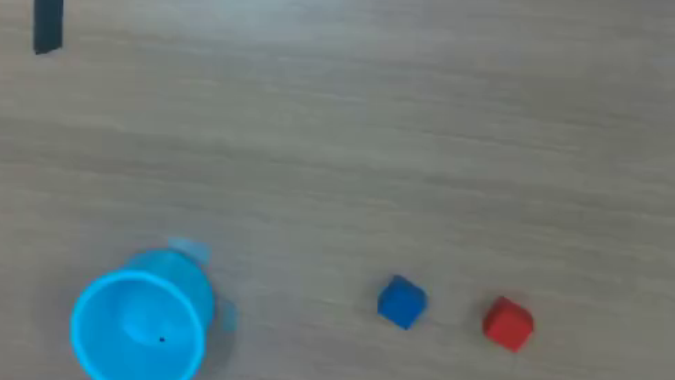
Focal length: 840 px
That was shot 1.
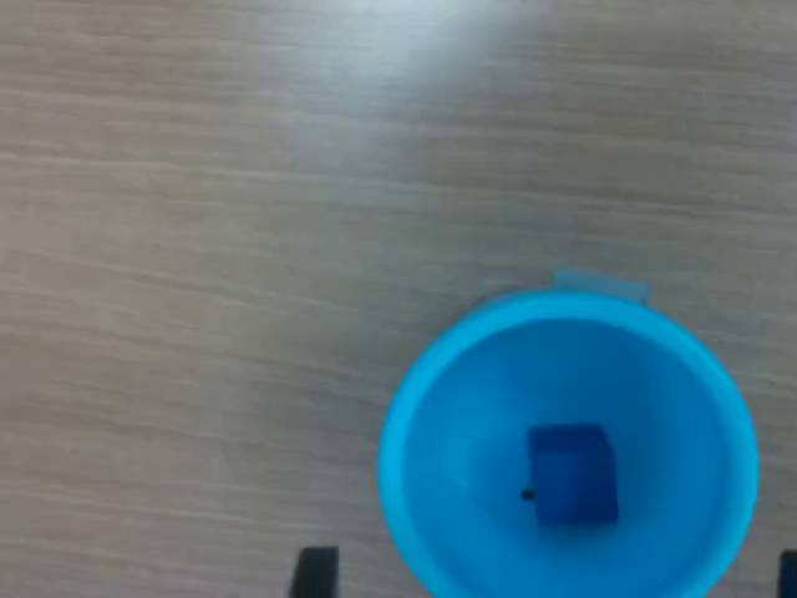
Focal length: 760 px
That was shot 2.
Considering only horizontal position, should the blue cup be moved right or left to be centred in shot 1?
Right.
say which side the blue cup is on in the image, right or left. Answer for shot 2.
Right.
